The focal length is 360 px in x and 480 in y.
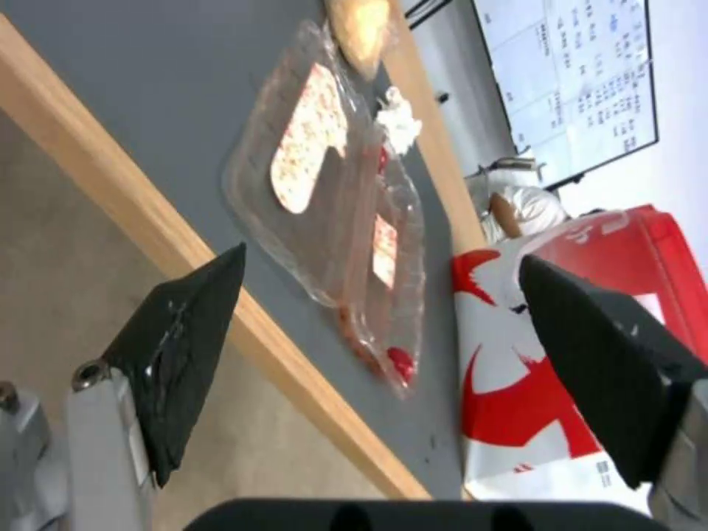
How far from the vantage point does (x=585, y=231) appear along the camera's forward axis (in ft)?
1.41

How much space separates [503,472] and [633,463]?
1.318 ft

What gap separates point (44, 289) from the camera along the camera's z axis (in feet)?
2.22

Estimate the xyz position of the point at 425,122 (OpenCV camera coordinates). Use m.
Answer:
(0.135, -0.201, 0.663)

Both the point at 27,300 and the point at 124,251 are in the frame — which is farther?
the point at 124,251

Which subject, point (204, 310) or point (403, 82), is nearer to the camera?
point (204, 310)

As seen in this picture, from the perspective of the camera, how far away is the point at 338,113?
0.33 metres

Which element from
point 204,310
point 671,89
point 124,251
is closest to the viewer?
point 204,310

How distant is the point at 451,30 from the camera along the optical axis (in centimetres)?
268.3

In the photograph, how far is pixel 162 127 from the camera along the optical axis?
0.18 meters

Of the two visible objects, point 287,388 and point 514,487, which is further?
point 514,487

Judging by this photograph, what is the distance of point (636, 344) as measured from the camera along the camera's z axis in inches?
3.10

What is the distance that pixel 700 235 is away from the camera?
290.3 centimetres

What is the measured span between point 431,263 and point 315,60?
0.28 metres

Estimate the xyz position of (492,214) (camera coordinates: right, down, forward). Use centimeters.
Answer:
(80.7, -23.1, 207.0)

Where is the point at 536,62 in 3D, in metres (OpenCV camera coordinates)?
(1.331, -1.116, 2.575)

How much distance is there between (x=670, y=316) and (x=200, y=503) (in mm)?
938

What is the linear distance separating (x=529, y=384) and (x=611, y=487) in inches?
4.77

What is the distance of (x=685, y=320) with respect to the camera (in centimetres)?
34.0

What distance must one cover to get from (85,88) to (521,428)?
0.47 m

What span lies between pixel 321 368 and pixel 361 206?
4.84 inches

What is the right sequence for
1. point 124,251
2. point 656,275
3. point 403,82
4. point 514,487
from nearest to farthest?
point 656,275 < point 514,487 < point 403,82 < point 124,251

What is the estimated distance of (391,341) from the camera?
1.039 feet
